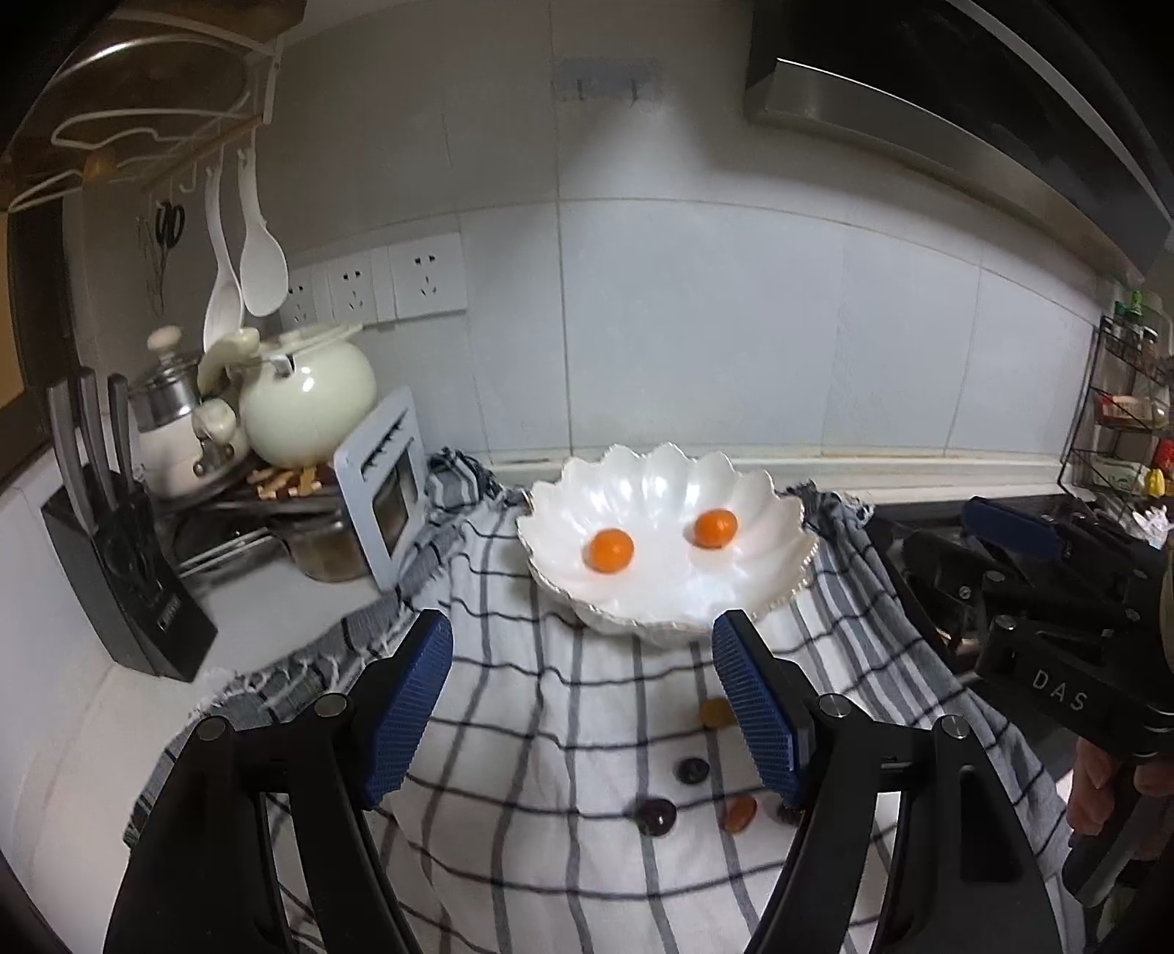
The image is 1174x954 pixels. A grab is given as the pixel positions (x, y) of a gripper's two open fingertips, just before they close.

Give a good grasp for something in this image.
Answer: [[674, 794], [712, 751]]

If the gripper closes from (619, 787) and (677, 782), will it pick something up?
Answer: No

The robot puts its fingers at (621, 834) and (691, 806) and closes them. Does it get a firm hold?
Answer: Yes

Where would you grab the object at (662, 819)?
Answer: [[621, 810], [690, 828]]

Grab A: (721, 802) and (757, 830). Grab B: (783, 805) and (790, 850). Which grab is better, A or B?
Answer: A

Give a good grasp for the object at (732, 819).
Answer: [[721, 795], [756, 836]]

